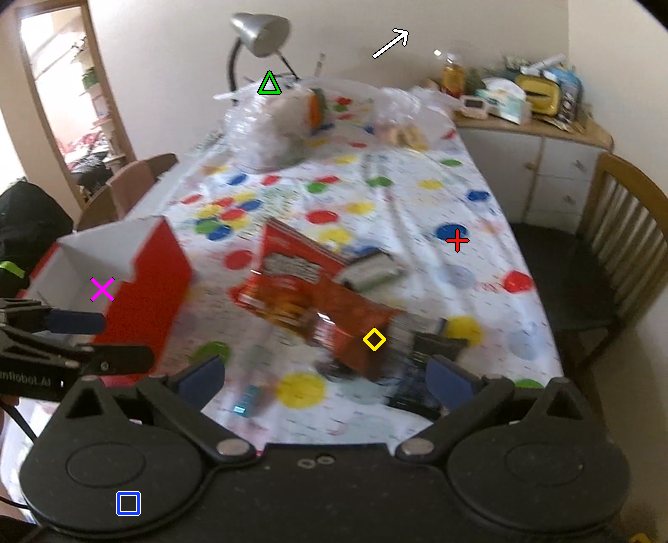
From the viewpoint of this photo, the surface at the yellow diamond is 26.3 centimeters away.
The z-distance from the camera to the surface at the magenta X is 44.4 centimeters.
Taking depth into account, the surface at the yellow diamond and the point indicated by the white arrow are 103.2 centimeters apart.
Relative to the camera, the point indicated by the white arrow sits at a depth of 79.6 centimeters.
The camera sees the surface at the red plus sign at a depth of 42.7 centimeters.
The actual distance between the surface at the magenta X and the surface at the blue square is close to 55.8 centimeters.
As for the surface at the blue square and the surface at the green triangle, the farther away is the surface at the green triangle.
